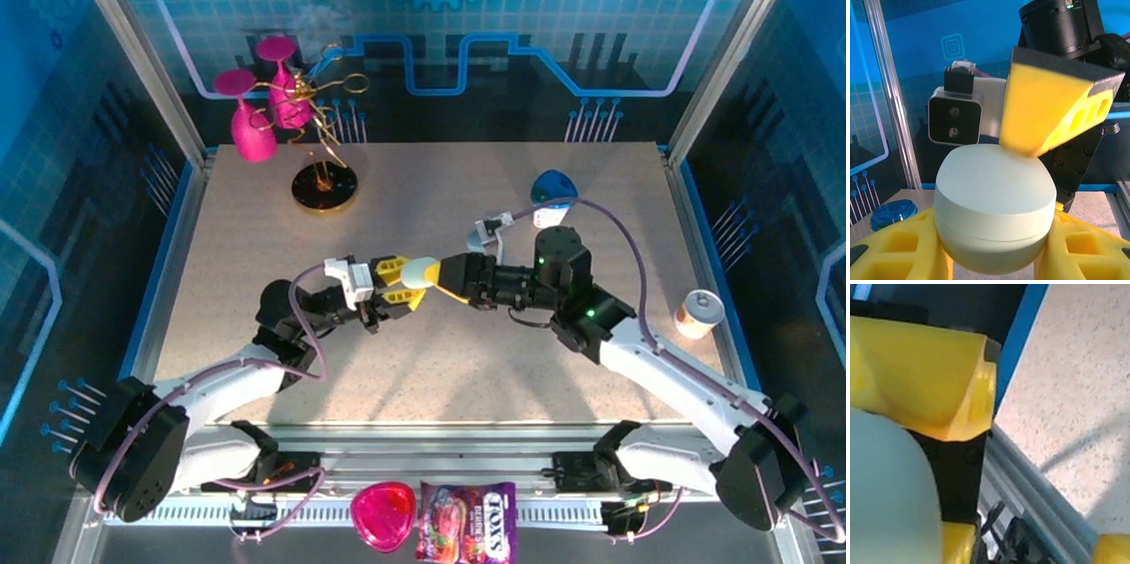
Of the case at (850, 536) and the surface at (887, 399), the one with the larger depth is the surface at (887, 399).
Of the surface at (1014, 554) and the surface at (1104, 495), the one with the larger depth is the surface at (1014, 554).
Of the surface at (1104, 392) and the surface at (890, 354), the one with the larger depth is the surface at (1104, 392).
